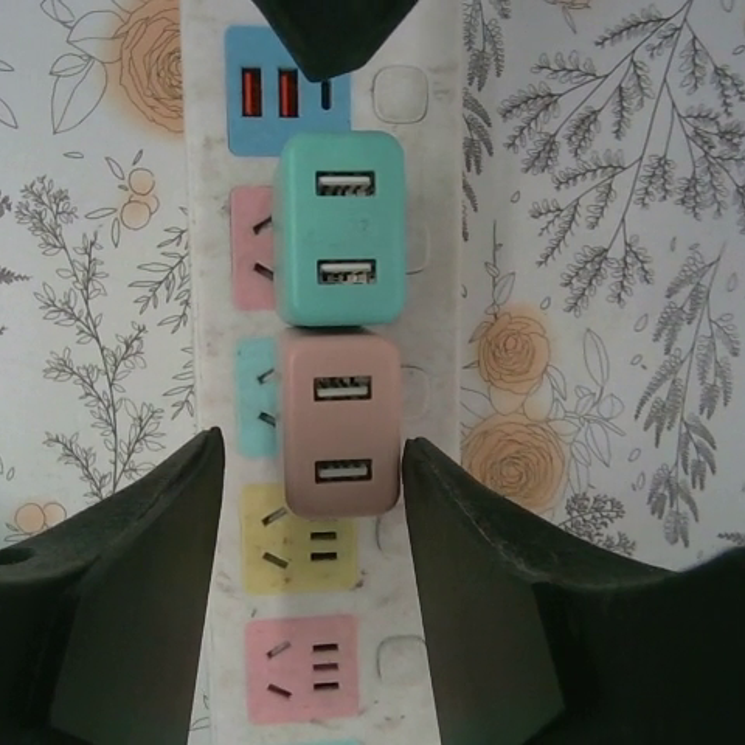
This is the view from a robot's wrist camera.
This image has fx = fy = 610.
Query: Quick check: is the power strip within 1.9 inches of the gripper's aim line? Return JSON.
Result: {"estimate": true}
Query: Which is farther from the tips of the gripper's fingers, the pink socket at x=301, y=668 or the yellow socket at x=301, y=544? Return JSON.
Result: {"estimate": "pink socket"}
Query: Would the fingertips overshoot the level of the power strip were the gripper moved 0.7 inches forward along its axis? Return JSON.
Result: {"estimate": false}
